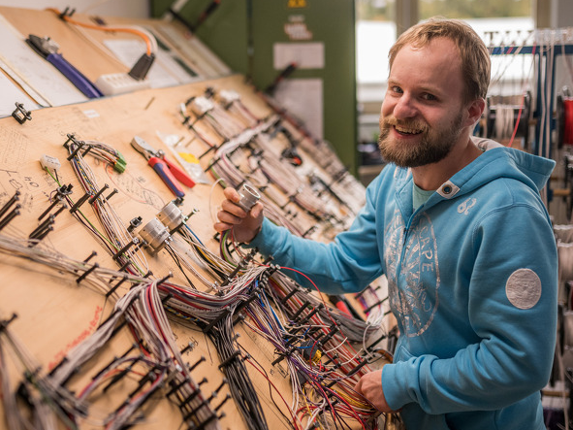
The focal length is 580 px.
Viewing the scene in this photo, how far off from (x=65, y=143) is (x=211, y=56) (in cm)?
221

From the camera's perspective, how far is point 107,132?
1882mm

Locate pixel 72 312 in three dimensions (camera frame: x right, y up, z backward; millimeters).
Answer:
(-434, -196, -1182)

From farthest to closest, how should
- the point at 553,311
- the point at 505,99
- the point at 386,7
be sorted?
the point at 386,7 → the point at 505,99 → the point at 553,311

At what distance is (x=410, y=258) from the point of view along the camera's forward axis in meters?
1.52

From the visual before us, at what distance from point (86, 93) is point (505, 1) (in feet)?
13.9

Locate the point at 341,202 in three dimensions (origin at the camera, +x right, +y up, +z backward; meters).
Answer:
(0.28, 0.06, -2.96)

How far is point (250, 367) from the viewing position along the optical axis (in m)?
1.41

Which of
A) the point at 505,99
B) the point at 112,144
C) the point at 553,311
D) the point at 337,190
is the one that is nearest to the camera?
the point at 553,311

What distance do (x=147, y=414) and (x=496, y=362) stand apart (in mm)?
747

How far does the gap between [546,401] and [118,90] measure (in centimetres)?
269

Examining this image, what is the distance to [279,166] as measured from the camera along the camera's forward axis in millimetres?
2692

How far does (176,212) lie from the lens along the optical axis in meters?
1.61

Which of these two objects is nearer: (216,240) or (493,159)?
(493,159)

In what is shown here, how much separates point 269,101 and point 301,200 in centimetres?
131

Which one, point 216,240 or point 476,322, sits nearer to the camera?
point 476,322

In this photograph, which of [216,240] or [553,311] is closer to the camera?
[553,311]

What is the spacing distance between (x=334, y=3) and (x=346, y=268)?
7.56ft

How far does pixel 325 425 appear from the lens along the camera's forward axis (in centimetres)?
143

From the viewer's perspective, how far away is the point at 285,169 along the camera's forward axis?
106 inches

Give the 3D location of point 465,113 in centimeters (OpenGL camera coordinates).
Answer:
(45, 25, -145)

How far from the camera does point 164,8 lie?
3691mm

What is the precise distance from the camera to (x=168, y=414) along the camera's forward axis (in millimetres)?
1140
